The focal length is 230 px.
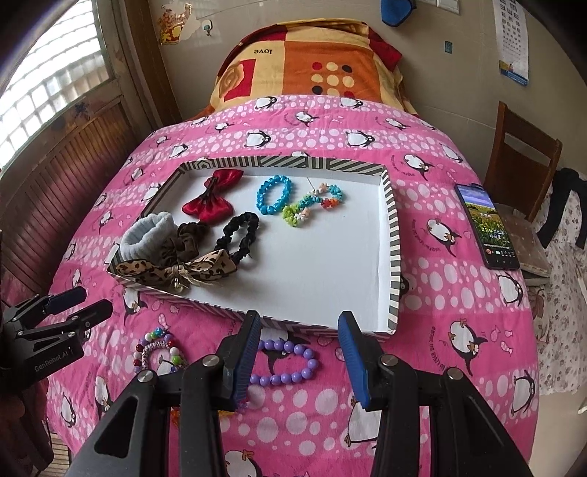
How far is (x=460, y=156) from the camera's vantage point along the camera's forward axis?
0.339m

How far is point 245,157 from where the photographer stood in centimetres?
31.2

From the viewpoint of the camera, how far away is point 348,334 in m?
0.099

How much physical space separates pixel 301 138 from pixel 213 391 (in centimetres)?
42.0

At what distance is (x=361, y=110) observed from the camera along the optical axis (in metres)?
0.400

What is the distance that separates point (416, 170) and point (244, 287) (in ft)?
1.032

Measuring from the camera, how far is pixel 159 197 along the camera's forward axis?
29.9 cm

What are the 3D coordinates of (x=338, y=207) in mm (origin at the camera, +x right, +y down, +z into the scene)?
(55, -68, 282)

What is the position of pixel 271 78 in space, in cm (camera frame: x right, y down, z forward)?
(-6.4, -47.7, 44.8)

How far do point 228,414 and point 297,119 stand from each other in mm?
501

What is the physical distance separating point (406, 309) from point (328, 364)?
94 mm

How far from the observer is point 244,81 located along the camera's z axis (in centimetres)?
45.7

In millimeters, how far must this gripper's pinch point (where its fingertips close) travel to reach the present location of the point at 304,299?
90

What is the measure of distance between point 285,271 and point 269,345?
81 millimetres

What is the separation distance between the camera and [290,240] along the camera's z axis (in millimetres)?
260

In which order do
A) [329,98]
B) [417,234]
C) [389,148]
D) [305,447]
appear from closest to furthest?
[305,447] → [417,234] → [389,148] → [329,98]

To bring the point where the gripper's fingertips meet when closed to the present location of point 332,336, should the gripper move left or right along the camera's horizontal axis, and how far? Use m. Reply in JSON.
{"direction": "right", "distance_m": 0.030}

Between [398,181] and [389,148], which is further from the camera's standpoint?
[389,148]

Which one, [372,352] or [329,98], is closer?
[372,352]

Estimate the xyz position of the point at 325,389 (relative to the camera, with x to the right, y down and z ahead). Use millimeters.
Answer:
(26, 110, 171)

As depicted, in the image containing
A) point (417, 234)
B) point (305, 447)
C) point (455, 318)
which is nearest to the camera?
point (305, 447)

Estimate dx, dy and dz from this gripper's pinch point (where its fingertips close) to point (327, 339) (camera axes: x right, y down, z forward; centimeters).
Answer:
(2.7, 3.4, 6.4)

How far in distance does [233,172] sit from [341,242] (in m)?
0.200

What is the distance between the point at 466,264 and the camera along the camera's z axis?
22.1 centimetres

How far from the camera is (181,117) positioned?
74.3cm

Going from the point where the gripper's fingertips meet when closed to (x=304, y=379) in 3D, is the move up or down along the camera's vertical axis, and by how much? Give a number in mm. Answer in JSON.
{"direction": "down", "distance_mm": 66}

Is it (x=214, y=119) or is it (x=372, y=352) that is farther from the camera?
(x=214, y=119)
